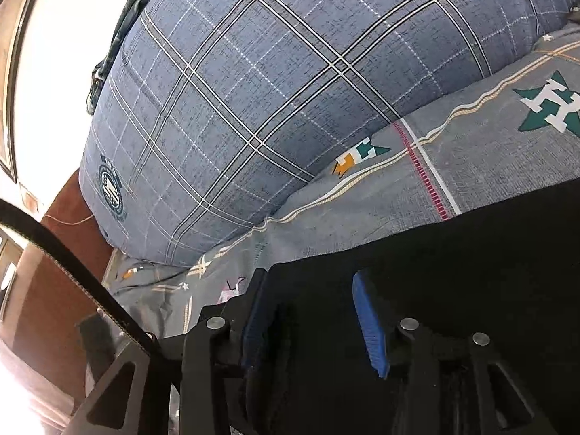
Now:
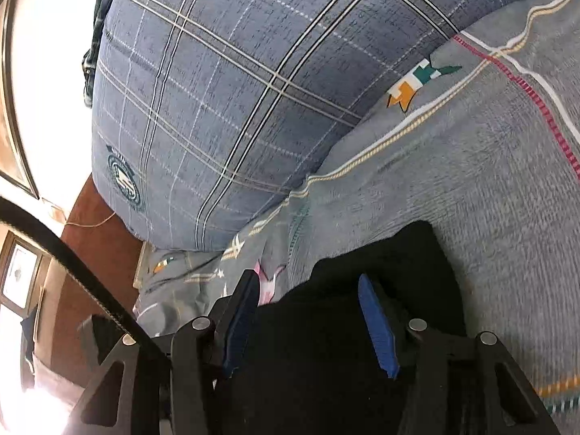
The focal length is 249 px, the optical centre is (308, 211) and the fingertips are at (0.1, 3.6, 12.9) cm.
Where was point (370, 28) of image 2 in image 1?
[328, 111]
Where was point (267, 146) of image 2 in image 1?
[239, 189]
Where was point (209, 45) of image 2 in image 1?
[208, 100]
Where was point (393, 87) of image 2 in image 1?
[340, 156]
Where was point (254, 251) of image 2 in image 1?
[219, 270]
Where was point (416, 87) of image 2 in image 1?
[356, 159]
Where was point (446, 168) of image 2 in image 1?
[358, 225]
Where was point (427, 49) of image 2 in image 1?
[371, 130]
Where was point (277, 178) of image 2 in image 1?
[244, 214]
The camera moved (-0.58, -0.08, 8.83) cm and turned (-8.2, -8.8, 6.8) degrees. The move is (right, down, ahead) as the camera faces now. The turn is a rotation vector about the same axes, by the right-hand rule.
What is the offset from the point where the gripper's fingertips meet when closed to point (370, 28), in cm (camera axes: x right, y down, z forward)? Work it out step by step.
Match in image 1: (328, 111)
Lens distortion: too large to triangulate
Depth by eye ≈ 18.0 cm
Right of the camera ≈ 5.7 cm
Down from the camera ≈ -17.0 cm
Offset = (right, down, depth) - fingertips = (5.7, -17.0, 18.0) - (0.1, 3.6, 12.9) = (5.6, -20.6, 5.1) cm
Between the fingers? no
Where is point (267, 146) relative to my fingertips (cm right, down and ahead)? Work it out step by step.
Match in image 1: (239, 189)
Lens distortion: too large to triangulate
Depth by eye ≈ 30.2 cm
Right of the camera ≈ -5.1 cm
Down from the camera ≈ -8.1 cm
Offset = (right, down, depth) - fingertips = (-5.1, -8.1, 30.2) - (0.1, 3.6, 12.9) = (-5.2, -11.7, 17.3) cm
Between the fingers? no
